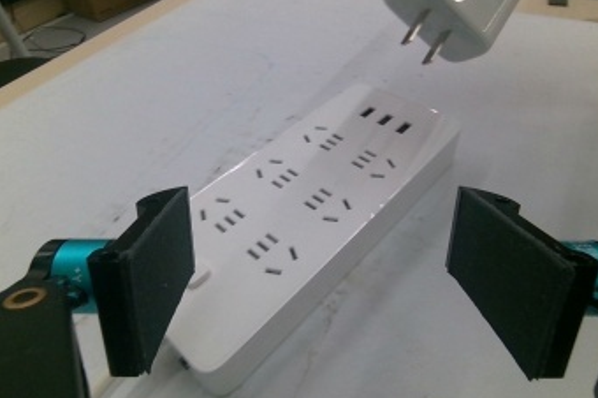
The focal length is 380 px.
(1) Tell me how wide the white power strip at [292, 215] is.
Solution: That'd be about 0.09 metres.
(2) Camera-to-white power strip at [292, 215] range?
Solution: The white power strip at [292, 215] sits about 0.20 metres away.
